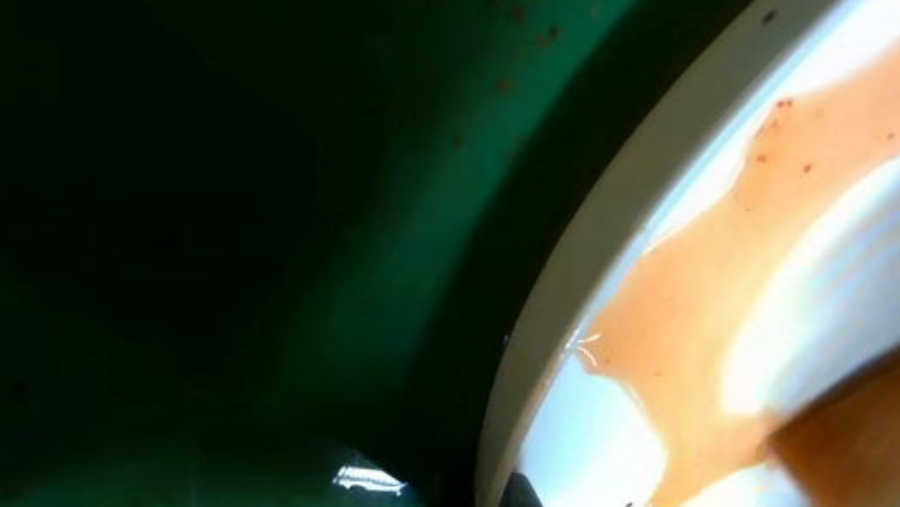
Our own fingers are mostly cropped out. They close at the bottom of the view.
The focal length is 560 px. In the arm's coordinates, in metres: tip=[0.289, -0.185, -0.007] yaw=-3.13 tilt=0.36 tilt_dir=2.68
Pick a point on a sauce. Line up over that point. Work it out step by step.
Sauce: pixel (899, 109)
Spot straight below the gripper: (475, 494)
Gap right in the picture ≈ 0.066 m
Gap up in the picture ≈ 0.059 m
Picture right, in the arm's axes = (cos(yaw), sin(yaw)) = (cos(-3.13), sin(-3.13)) = (-1.000, -0.012)
Picture up, in the arm's axes = (-sin(yaw), cos(yaw)) = (0.012, -1.000)
Move = gap right * picture right + gap up * picture up = 0.066 * (-1.000, -0.012) + 0.059 * (0.012, -1.000) = (-0.065, -0.060) m
Goal = tip + move = (0.289, -0.185) + (-0.065, -0.060) = (0.224, -0.245) m
Length of the move = sqrt((-0.065)^2 + (-0.060)^2) = 0.088 m
Lined up before the move (within 0.02 m)? 0.088 >= 0.02, so no
